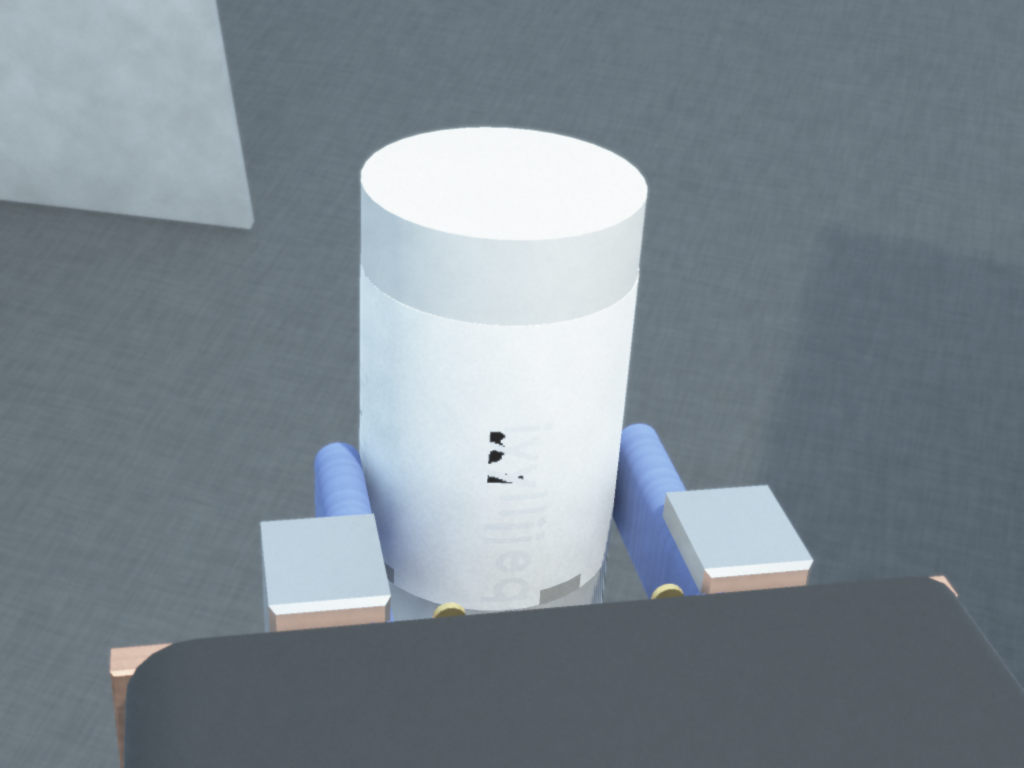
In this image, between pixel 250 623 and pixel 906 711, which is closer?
pixel 906 711

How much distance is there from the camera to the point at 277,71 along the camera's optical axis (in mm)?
1857

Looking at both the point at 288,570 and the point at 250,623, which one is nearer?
the point at 288,570

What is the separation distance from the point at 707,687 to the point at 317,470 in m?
0.090

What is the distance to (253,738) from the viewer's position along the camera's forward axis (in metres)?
0.191

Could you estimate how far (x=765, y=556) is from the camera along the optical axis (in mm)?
239

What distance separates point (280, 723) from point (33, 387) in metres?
1.367

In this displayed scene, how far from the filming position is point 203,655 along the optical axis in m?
0.204

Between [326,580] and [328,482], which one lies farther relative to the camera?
[328,482]

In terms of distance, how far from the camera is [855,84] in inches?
71.97

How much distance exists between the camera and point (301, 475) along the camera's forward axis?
1402 millimetres

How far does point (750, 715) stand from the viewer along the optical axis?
200 mm

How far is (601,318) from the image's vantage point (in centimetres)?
24.2

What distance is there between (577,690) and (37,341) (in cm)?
142.0

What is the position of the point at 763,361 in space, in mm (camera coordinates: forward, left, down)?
(1500, -254, -23)

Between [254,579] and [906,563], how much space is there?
0.582 m

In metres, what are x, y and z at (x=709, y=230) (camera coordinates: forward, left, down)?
(1.641, -0.218, -0.170)
